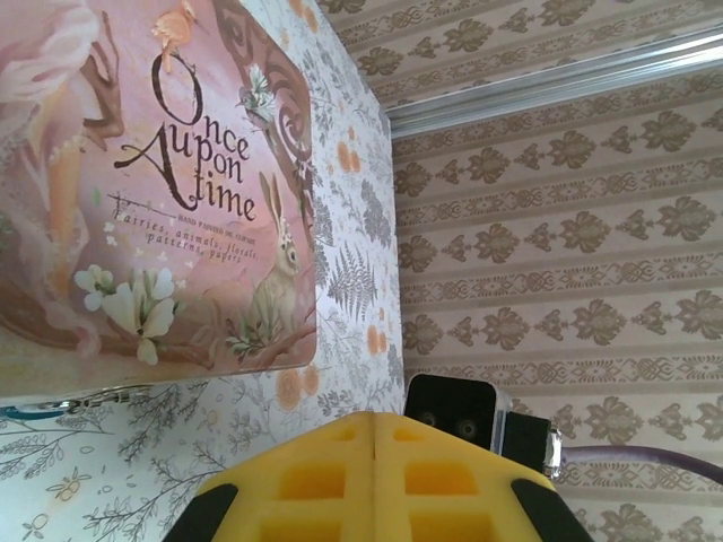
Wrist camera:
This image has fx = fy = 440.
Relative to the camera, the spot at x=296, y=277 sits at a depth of 23.4 centimetres.
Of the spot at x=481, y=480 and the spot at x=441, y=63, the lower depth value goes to the spot at x=481, y=480.
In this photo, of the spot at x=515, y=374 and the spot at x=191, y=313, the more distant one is the spot at x=515, y=374.
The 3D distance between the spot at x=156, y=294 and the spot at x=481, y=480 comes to 12.2 centimetres.
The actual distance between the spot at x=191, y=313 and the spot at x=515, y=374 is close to 61.1 centimetres.
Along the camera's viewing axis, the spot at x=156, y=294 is 14.7 centimetres out.
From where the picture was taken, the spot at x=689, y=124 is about 65.9 centimetres away.
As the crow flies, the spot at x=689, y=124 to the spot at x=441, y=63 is 38.8 centimetres.
